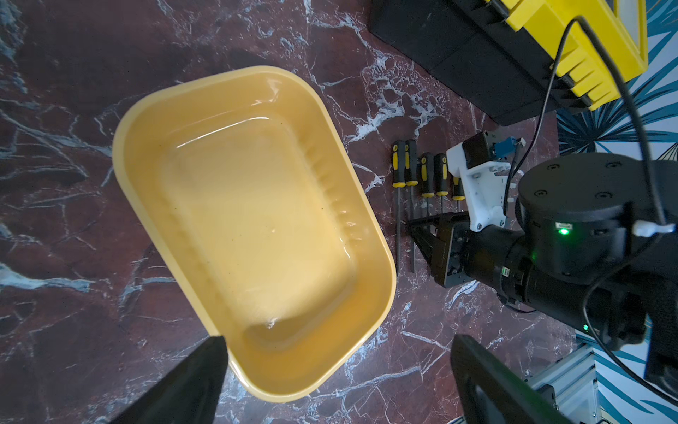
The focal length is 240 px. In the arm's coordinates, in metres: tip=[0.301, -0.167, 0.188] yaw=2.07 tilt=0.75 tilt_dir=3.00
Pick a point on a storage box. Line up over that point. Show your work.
Storage box: at (147, 154)
Spot straight below the gripper: (258, 280)
Error right in the picture ≈ -0.094 m
Error up in the picture ≈ 0.104 m
Picture right, in the arm's axes = (cos(yaw), sin(yaw)) = (cos(2.07), sin(2.07)) = (-0.479, 0.878)
Picture up, in the arm's axes = (-sin(yaw), cos(yaw)) = (-0.878, -0.479)
Move = error right · picture right + error up · picture up = -0.094 · (-0.479, 0.878) + 0.104 · (-0.878, -0.479) = (-0.046, -0.132) m
Target = tip + move = (0.301, -0.167) + (-0.046, -0.132) = (0.255, -0.299) m
Distance to move = √((-0.046)² + (-0.132)²) = 0.140 m
Lined up before moving (within 0.02 m)? 0.140 ≥ 0.02, so no
